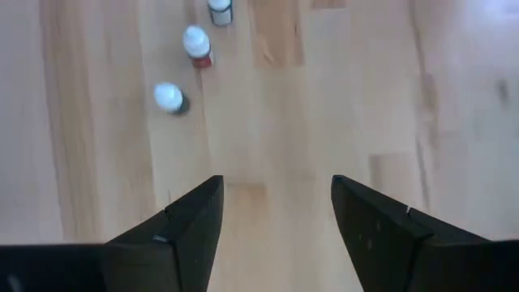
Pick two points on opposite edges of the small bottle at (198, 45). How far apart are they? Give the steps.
Physical span ≈ 1.7 cm
Endpoints: (185, 49), (209, 43)
Span in the image = √((209 − 185)² + (49 − 43)²) = 25 px
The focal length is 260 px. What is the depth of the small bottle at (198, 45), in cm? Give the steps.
Depth = focal length × physical span ÷ span in the image = 260 × 1.7 ÷ 25 = 17.7 cm
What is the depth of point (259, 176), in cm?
21.4
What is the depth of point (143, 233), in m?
0.061
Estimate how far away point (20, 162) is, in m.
0.205
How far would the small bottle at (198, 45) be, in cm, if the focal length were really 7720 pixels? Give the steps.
Depth = focal length × physical span ÷ span in the image = 7720 × 1.7 ÷ 25 = 525.0 cm
